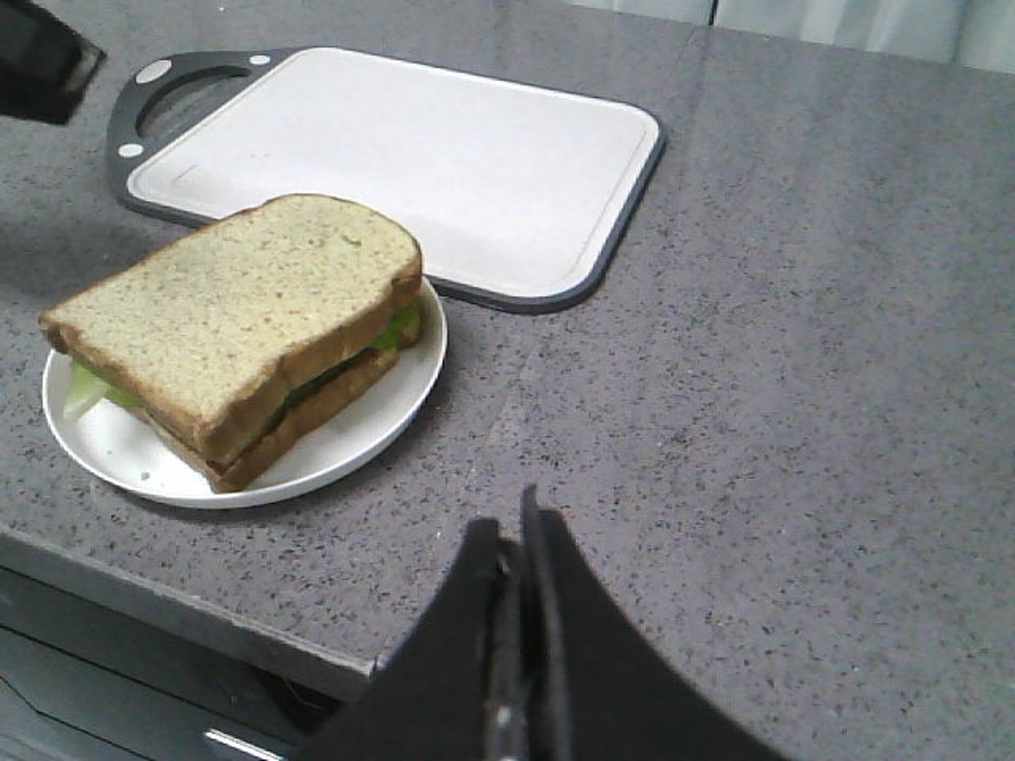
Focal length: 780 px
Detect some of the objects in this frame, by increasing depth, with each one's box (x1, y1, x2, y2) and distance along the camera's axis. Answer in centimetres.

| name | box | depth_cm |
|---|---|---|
| sandwich | [40, 195, 422, 491] | 31.2 |
| white plate | [43, 281, 447, 509] | 35.3 |
| white cutting board | [108, 48, 661, 311] | 49.4 |

